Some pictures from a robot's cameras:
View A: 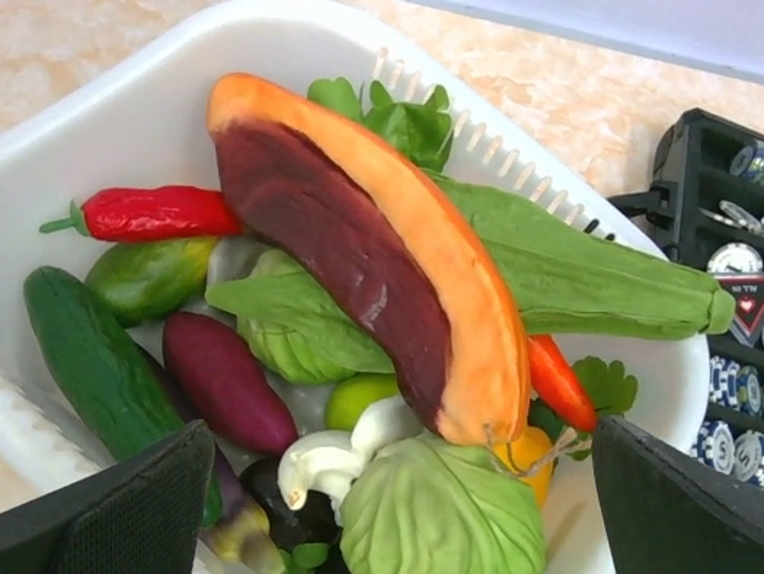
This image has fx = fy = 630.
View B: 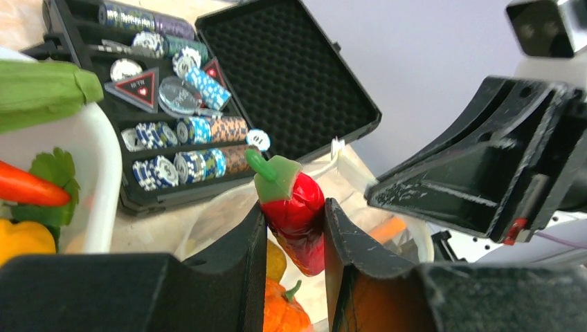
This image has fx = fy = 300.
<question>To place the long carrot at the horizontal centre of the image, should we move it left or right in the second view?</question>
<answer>right</answer>
